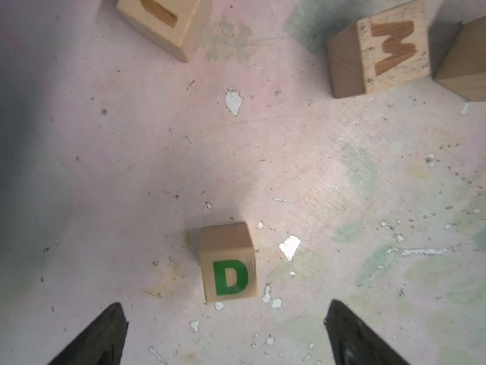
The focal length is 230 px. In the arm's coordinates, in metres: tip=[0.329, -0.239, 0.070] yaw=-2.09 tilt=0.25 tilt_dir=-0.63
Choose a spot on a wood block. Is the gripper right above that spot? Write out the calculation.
Wood block: at (226, 251)
Going straight down, the gripper lands at: (224, 265)
Gap right in the image ≈ 0.002 m
Gap up in the image ≈ 0.007 m
Image right, in the arm's axes = (cos(yaw), sin(yaw)) = (cos(-2.09), sin(-2.09)) = (-0.496, -0.868)
Image up, in the arm's axes = (-sin(yaw), cos(yaw)) = (0.868, -0.496)
Move = gap right × image right + gap up × image up = 0.002 × (-0.496, -0.868) + 0.007 × (0.868, -0.496) = (0.005, -0.005) m
Goal = tip + move = (0.329, -0.239) + (0.005, -0.005) = (0.334, -0.244) m
Length of the move = √(0.005² + (-0.005)²) = 0.007 m
Lined up (within 0.02 m)? 0.007 < 0.02, so yes
